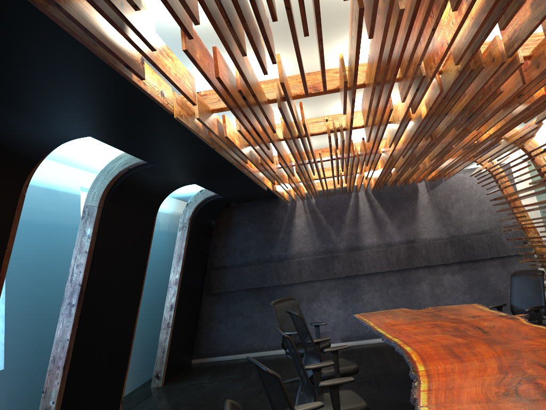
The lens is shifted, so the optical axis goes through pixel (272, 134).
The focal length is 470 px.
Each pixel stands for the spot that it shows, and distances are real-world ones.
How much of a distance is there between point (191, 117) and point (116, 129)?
2.18 ft

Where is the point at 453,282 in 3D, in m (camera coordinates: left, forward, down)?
(-3.53, 9.15, 2.88)

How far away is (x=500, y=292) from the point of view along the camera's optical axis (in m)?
8.99

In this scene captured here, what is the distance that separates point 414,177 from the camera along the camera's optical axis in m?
8.79

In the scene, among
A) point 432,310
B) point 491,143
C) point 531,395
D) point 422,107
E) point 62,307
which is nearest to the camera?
point 531,395

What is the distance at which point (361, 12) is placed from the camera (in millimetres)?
2264

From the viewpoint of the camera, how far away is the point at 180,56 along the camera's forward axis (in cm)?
394

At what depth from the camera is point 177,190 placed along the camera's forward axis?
10403 millimetres

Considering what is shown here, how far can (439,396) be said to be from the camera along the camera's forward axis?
3067 mm

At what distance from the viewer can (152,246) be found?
966 cm

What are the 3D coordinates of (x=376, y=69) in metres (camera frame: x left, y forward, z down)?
(-0.67, 3.02, -0.42)

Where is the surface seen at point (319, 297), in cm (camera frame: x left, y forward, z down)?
(-93, 944, 327)

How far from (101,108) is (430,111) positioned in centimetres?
288

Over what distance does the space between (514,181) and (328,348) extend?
246 inches

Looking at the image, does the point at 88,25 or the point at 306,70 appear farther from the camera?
the point at 306,70

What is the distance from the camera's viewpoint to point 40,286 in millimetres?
5932

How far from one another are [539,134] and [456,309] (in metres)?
3.85

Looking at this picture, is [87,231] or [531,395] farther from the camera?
[87,231]

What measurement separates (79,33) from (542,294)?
6410 mm

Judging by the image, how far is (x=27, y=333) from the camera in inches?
219

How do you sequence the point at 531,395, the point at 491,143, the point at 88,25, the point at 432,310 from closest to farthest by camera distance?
the point at 88,25 → the point at 531,395 → the point at 491,143 → the point at 432,310

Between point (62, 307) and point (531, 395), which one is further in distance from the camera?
point (62, 307)

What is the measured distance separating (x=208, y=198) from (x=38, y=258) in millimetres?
3250
